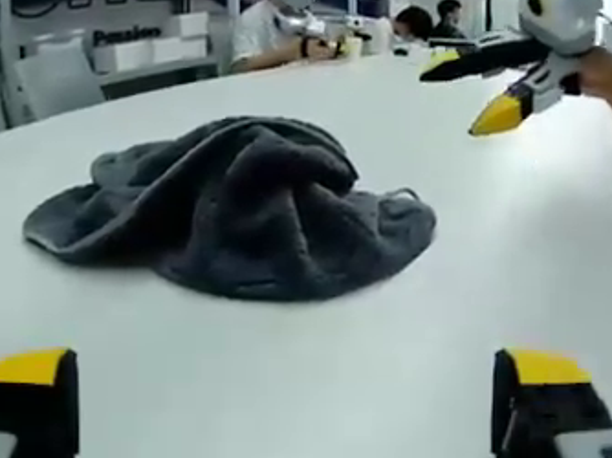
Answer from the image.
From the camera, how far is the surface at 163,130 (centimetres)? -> The distance between the lens and the surface at 163,130 is 67 centimetres.
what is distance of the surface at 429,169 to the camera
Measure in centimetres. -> The z-distance from the camera to the surface at 429,169 is 47 centimetres.
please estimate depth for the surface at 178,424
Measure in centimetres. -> The surface at 178,424 has a depth from the camera of 18 centimetres.
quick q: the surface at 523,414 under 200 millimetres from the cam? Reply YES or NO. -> YES
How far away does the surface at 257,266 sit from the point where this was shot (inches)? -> The distance from the camera to the surface at 257,266 is 11 inches.
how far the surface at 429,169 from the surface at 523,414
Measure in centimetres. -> The segment joining the surface at 429,169 and the surface at 523,414 has a length of 43 centimetres.
